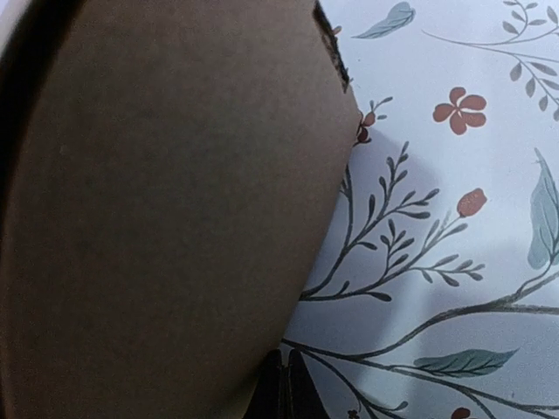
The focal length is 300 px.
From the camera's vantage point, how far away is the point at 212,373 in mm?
64

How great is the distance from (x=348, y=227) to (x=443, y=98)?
53 mm

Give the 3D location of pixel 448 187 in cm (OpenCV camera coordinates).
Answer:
(4.9, -0.6, 7.7)

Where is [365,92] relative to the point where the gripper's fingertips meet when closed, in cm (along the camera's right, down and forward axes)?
(2.9, -9.4, 0.6)

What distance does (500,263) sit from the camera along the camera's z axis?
6.4 centimetres

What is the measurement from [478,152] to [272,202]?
0.201ft

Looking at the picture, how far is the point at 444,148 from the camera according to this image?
0.260ft

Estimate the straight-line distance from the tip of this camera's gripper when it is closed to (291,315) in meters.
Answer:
0.02

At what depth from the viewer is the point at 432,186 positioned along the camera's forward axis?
80 millimetres

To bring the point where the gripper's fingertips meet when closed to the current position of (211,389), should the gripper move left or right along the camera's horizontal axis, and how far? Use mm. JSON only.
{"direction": "left", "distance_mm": 19}

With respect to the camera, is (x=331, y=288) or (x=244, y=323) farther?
(x=331, y=288)

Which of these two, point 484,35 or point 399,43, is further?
point 399,43

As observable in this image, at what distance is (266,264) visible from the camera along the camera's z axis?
0.07m

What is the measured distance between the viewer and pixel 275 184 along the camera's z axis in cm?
6.4

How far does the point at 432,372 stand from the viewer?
0.224 feet

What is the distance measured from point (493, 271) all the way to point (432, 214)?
0.02 meters

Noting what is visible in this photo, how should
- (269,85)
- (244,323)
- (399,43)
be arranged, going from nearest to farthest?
(269,85), (244,323), (399,43)

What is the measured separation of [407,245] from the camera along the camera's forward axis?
8.2cm

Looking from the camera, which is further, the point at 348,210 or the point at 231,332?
the point at 348,210

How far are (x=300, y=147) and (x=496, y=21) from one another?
87 millimetres

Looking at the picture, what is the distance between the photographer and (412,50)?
0.09 metres

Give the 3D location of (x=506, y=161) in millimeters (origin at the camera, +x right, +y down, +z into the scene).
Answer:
(64, -13, 67)

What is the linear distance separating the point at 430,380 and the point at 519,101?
86 mm

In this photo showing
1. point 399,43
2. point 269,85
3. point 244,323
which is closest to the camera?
point 269,85

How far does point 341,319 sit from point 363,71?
0.09 m

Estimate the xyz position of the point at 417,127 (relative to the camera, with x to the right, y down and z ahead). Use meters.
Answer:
(0.043, -0.025, 0.085)
